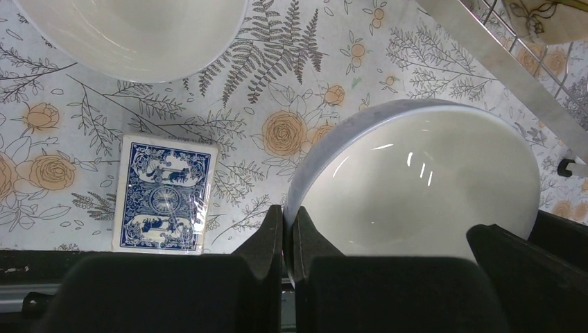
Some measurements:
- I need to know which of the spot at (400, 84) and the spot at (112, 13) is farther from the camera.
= spot at (400, 84)
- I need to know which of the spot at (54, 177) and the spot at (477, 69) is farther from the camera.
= spot at (477, 69)
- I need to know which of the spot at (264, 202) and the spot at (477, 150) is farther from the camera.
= spot at (264, 202)
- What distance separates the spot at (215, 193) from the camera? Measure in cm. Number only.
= 25.1
